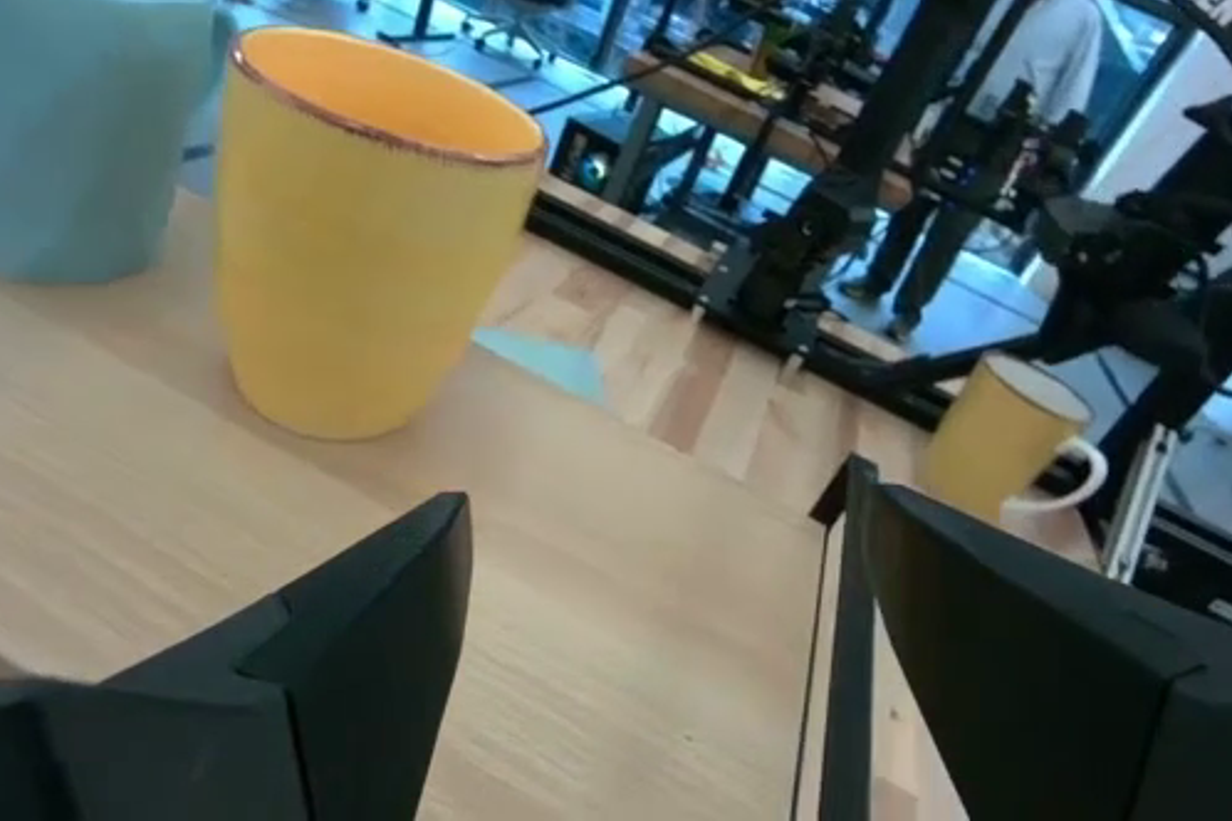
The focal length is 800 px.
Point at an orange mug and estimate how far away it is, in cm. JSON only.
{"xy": [362, 226], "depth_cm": 19.8}
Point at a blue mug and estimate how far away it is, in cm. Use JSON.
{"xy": [28, 102], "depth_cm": 22.3}
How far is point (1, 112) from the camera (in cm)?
22.3
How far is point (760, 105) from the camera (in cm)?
203.2
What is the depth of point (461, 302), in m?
0.23
